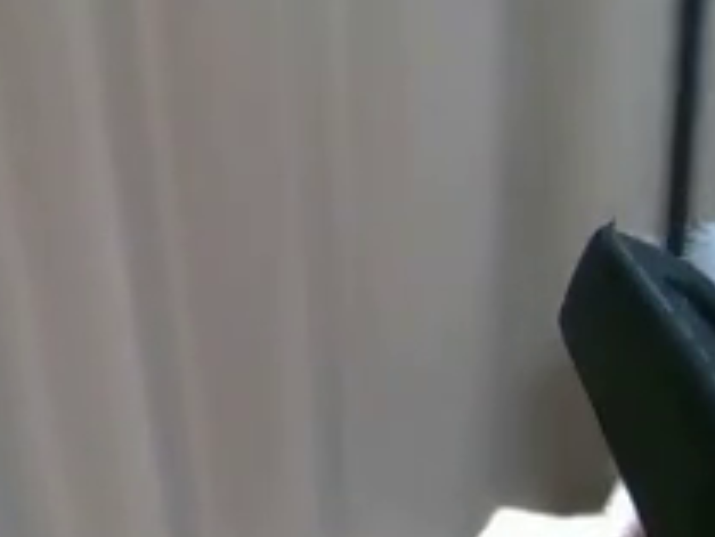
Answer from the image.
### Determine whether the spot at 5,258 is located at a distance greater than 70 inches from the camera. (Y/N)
N.

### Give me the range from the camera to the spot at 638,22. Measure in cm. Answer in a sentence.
The distance between the lens and the spot at 638,22 is 122.1 centimetres.

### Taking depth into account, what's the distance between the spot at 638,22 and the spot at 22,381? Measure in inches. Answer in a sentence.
The Euclidean distance from the spot at 638,22 to the spot at 22,381 measures 27.9 inches.

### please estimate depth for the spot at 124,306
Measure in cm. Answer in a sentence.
The spot at 124,306 has a depth from the camera of 102.9 centimetres.

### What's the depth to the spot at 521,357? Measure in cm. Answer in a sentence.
The camera sees the spot at 521,357 at a depth of 129.2 centimetres.

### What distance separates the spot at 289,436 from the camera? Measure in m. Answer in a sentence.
The depth of the spot at 289,436 is 1.168 metres.

